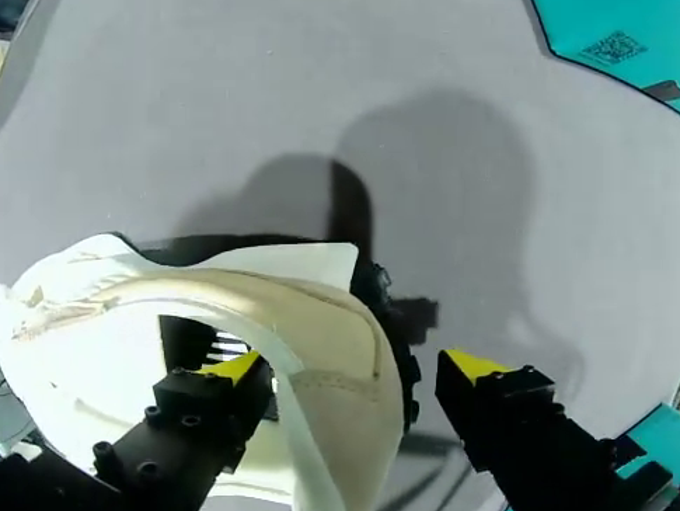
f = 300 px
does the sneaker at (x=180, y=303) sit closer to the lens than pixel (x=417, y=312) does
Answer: yes
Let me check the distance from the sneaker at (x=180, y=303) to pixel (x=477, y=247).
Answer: approx. 14.9 centimeters
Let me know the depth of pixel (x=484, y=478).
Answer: approx. 18.3 centimeters
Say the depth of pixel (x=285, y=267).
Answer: approx. 14.9 centimeters
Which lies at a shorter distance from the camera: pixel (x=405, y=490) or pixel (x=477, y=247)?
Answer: pixel (x=477, y=247)
